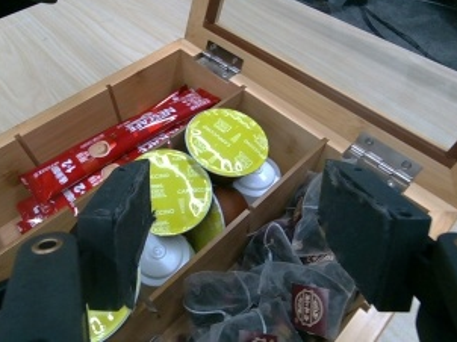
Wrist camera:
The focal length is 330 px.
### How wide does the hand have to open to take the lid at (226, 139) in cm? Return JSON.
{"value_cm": 5.2}

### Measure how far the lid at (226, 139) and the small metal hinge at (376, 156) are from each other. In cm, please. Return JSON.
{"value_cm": 9.1}

